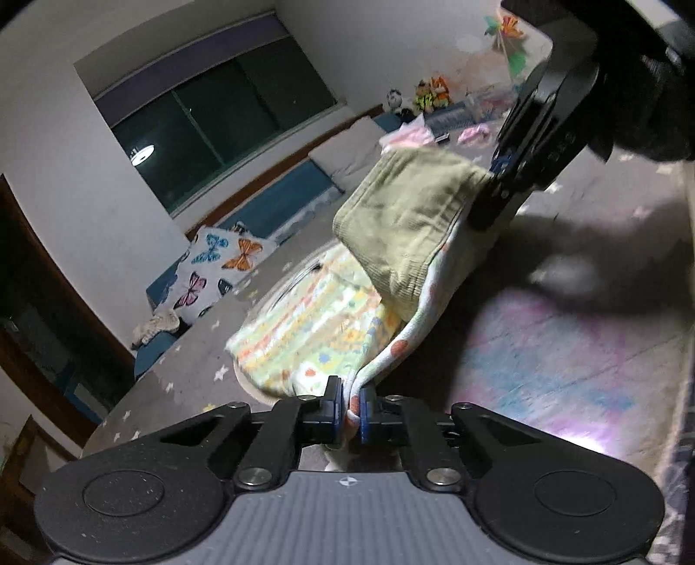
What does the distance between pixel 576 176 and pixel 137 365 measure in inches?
57.20

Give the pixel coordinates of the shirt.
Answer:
(313, 330)

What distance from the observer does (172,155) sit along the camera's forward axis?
2173 mm

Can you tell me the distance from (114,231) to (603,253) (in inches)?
84.80

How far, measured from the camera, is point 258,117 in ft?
8.22

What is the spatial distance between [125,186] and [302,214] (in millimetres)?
1184

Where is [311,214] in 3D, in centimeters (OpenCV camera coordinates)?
(-24.8, -59.0, 200.5)

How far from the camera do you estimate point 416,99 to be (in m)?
2.12

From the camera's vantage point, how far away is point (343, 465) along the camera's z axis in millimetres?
171

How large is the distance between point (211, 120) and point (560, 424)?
3.03 m

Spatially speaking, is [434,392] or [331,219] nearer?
[434,392]

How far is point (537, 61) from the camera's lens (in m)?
1.27

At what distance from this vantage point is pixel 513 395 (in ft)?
0.49

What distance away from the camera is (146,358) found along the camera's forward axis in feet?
3.72

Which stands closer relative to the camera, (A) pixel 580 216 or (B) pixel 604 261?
(B) pixel 604 261

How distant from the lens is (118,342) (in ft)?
5.39

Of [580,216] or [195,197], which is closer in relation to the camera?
[580,216]

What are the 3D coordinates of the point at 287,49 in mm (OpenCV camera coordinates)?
(-621, -2559, 2434)
